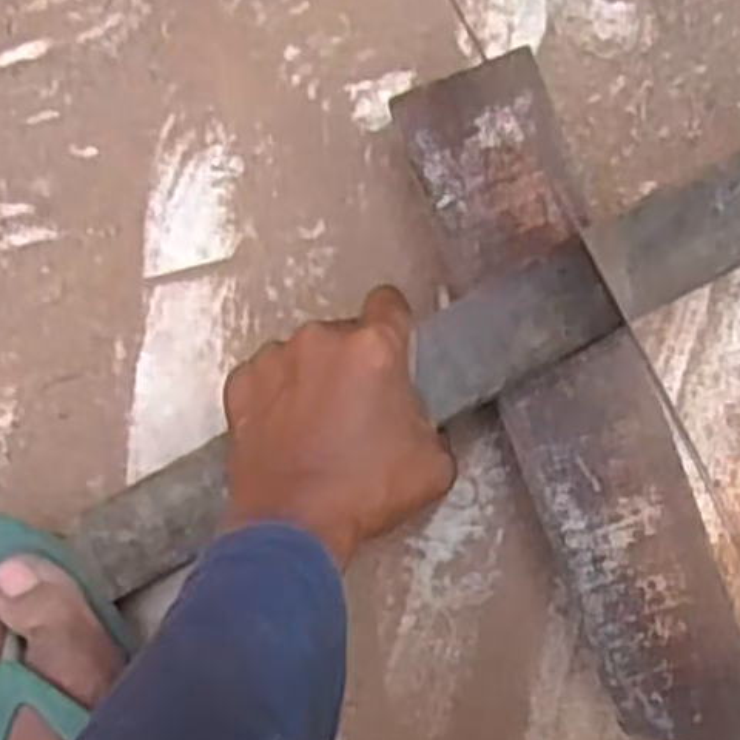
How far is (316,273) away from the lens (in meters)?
0.557

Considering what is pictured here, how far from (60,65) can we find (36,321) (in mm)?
124

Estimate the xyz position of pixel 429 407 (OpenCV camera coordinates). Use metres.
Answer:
(0.026, 0.017, 0.465)

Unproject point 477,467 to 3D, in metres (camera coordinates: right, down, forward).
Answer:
(0.053, 0.049, 0.531)

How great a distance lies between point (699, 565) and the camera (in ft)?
1.504

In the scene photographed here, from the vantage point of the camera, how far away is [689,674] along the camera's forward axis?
0.454 meters

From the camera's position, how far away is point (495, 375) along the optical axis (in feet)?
1.509

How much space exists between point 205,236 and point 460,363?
0.166 meters

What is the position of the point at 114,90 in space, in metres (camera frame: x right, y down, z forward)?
(-0.118, -0.131, 0.586)

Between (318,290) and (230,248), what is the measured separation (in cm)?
4.7

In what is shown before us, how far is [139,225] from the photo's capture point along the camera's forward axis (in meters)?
0.574

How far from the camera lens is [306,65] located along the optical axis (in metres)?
0.570

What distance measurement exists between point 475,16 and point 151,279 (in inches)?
8.00

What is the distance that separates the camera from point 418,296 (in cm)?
54.4

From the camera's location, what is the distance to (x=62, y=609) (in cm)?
48.2

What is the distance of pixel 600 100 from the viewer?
54.3cm

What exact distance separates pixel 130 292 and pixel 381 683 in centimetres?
22.7

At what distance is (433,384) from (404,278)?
0.314 feet
